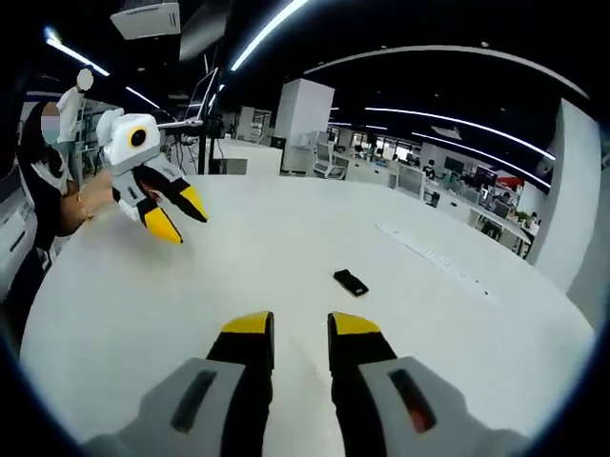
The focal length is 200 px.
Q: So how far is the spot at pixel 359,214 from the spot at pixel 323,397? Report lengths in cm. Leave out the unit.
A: 41.9
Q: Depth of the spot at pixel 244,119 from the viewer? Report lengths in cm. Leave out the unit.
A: 504.0
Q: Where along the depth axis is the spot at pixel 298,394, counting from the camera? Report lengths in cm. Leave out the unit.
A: 10.4
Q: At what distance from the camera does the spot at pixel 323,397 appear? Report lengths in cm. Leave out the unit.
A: 10.4
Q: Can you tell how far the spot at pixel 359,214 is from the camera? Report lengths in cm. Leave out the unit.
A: 47.5
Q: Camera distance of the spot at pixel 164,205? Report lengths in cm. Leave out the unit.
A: 33.2
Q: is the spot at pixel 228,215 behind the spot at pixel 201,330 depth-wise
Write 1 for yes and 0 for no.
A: 1
